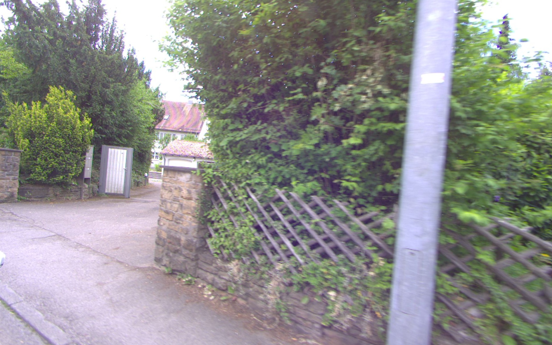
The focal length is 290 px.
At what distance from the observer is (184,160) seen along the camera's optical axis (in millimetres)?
30532

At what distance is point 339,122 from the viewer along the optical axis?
272 centimetres

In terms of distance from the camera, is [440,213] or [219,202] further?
[219,202]

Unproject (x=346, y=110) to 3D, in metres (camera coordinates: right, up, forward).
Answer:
(0.64, 0.54, 2.66)

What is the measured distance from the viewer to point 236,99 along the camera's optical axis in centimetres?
378

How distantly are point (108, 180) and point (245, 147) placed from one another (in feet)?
29.7

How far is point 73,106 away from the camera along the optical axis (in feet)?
28.5

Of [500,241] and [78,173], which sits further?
[78,173]

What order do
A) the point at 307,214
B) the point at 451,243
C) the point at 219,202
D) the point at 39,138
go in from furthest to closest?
the point at 39,138 → the point at 219,202 → the point at 307,214 → the point at 451,243

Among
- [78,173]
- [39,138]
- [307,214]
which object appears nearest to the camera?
[307,214]

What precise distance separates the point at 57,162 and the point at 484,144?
9661mm

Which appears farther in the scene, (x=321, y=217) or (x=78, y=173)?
(x=78, y=173)

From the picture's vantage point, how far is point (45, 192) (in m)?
8.09

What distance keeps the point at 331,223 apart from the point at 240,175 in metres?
1.25

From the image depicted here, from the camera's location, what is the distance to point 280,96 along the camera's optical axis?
10.4ft

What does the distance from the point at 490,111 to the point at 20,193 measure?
987 cm

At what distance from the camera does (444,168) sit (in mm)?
1886

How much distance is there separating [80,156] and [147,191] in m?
5.54

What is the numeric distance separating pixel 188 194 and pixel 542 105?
3.40 metres

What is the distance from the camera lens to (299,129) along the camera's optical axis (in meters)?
3.13

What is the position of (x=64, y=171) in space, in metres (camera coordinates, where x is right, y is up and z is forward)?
(-6.00, 0.02, 8.40)

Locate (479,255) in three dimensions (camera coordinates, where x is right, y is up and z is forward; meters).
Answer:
(2.00, -0.79, 2.82)

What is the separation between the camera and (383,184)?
2.62m
